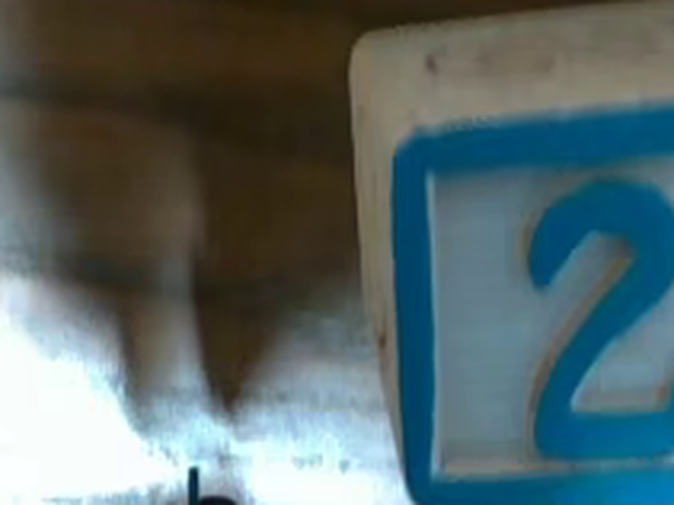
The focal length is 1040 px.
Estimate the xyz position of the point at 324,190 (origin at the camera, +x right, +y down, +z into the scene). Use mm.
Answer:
(-2, -6, 99)

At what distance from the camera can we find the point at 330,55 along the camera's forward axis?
0.094 metres

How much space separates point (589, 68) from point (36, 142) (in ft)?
0.161

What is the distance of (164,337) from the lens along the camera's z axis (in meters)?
0.104

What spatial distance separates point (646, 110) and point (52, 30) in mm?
51

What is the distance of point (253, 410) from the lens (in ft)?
0.353

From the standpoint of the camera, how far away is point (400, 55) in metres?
0.085

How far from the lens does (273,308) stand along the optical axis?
4.07 inches

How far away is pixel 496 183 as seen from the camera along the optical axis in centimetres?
6.8

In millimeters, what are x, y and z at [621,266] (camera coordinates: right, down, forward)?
(17, 1, 71)

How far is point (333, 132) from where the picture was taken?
9.7 cm

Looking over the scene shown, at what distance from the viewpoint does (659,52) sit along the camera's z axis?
80 millimetres

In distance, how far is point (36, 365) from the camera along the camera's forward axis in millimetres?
104

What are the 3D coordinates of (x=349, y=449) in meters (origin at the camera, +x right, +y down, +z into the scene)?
(0.001, 0.020, 0.110)
